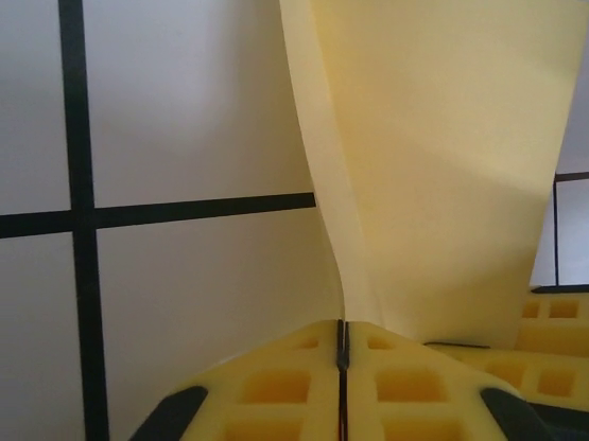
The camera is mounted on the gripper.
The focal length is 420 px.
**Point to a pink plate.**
I can't see the pink plate here.

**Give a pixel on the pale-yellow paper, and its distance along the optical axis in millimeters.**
(446,143), 115 mm

